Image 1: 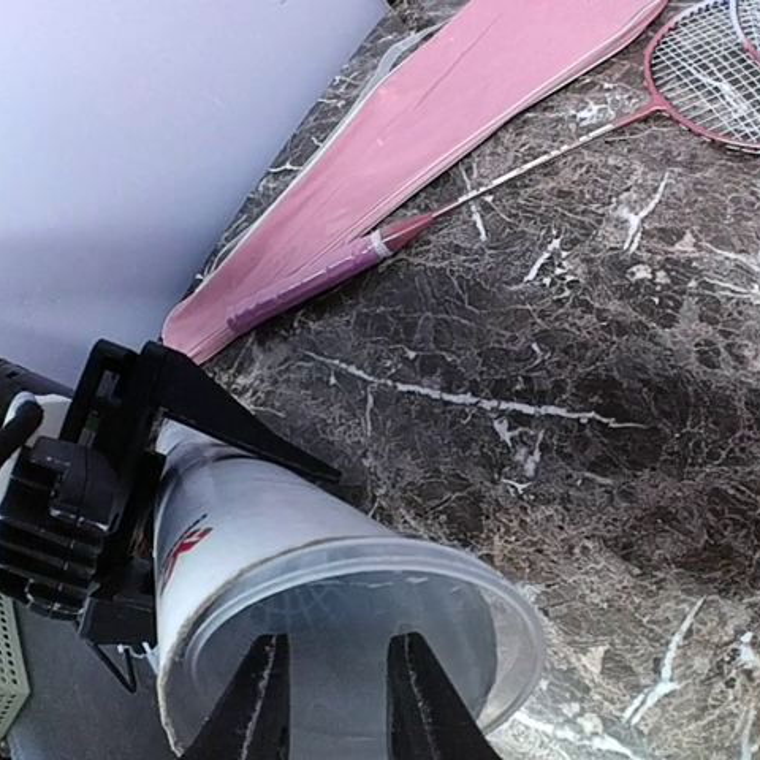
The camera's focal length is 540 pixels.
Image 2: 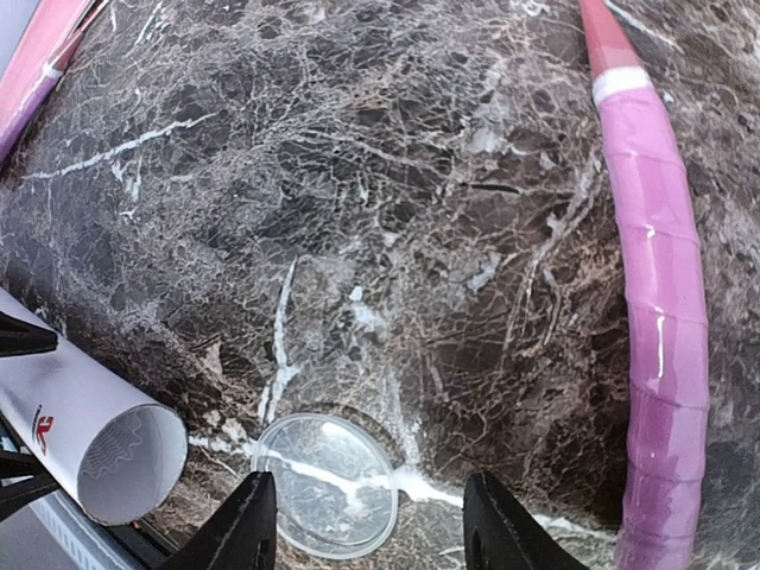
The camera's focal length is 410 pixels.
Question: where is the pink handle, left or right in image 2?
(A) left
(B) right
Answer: B

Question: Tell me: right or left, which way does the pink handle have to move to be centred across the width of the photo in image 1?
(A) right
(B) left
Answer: A

